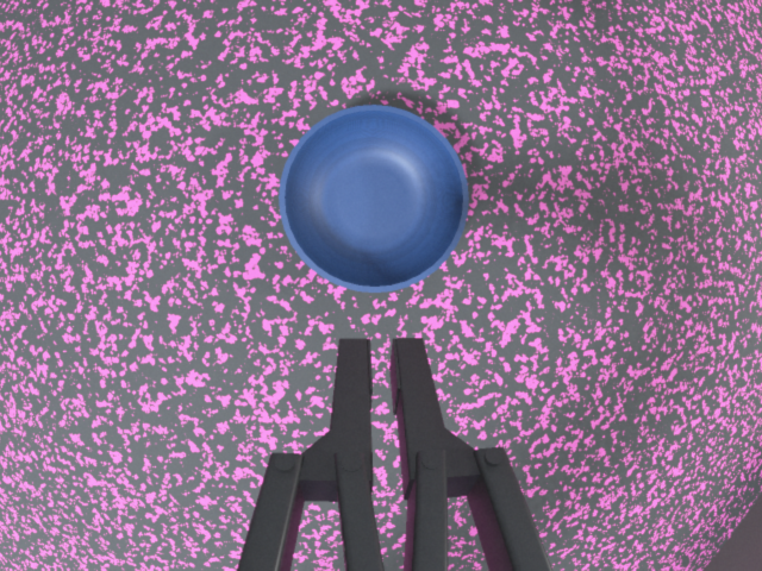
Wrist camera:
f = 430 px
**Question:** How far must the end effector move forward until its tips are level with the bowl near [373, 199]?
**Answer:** 4.8 in

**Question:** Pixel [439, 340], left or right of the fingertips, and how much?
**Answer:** right: 1.7 in

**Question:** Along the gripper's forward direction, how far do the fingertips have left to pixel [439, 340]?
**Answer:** 3.1 in

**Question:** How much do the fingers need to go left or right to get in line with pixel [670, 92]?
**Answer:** right: 8.7 in

